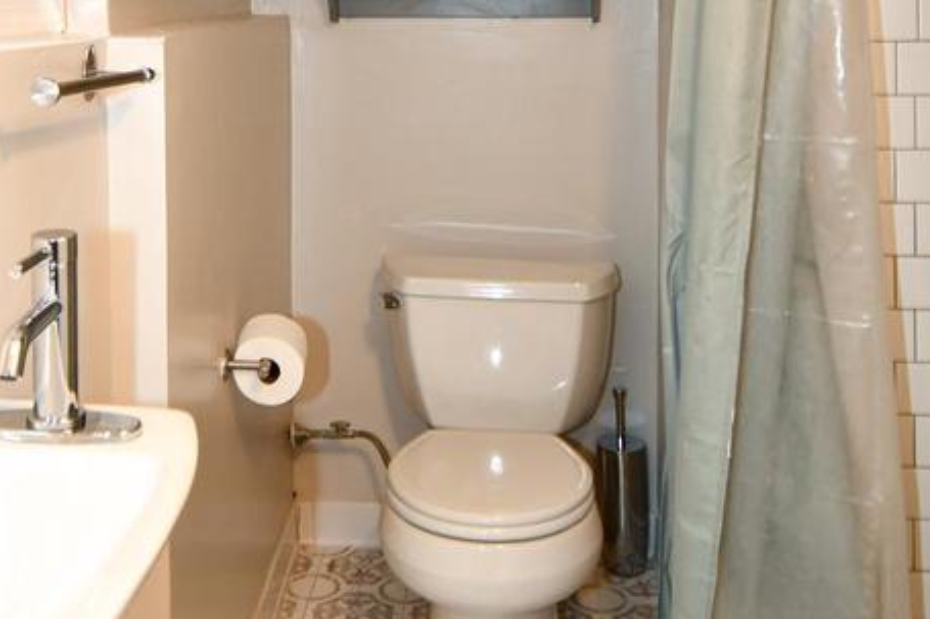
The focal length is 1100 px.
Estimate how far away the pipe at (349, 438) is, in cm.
245.9
